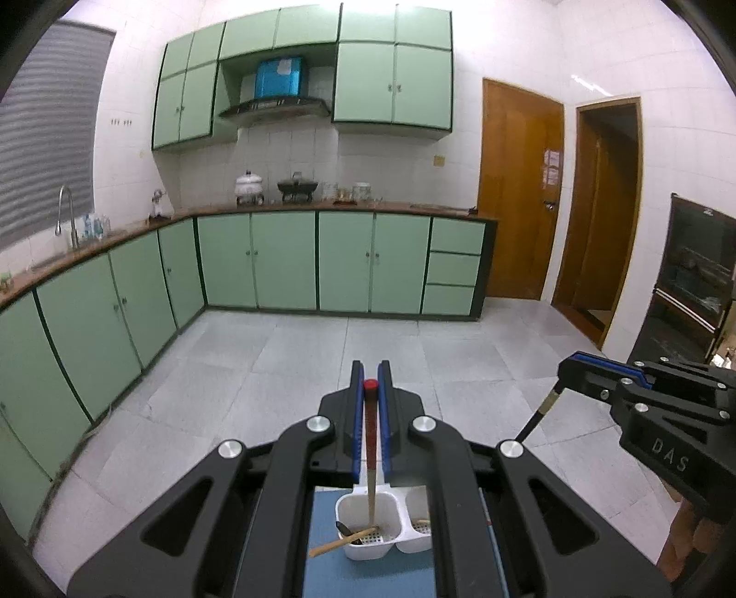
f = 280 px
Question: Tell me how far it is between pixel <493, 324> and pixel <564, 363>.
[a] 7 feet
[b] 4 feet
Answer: [a]

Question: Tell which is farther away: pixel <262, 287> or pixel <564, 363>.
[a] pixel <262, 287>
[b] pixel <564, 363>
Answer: [a]

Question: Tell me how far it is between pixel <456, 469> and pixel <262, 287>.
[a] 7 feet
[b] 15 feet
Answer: [a]

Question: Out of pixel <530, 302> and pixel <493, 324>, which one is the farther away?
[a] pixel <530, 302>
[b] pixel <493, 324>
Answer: [a]

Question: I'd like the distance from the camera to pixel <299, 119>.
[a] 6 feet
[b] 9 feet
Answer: [a]

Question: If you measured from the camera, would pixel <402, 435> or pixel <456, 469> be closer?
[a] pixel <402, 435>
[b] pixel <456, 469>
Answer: [b]

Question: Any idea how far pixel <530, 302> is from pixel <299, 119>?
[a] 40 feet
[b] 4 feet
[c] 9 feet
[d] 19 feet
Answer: [c]

